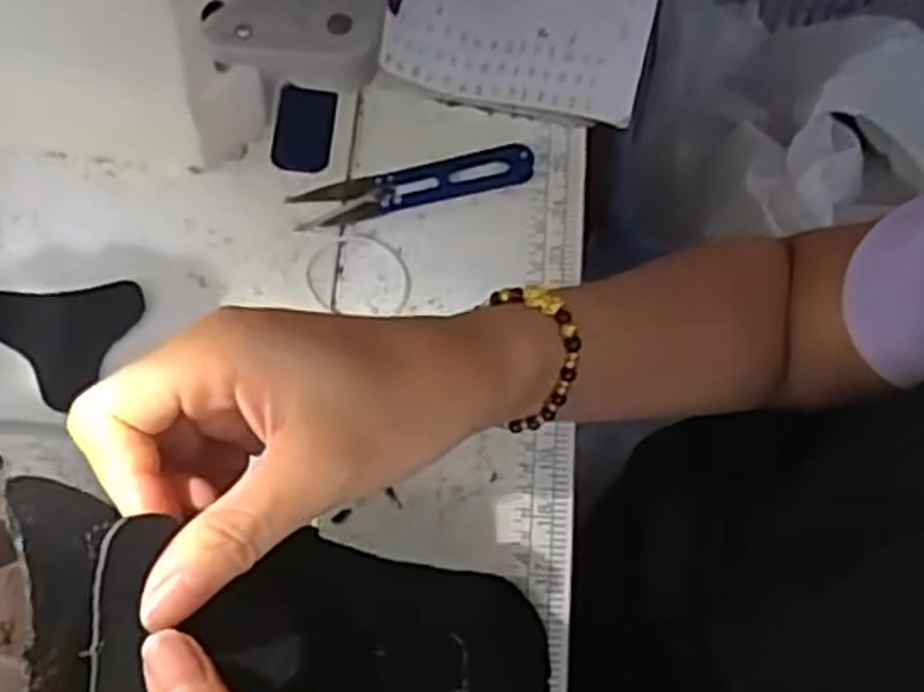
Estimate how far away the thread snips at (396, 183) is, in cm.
46.4
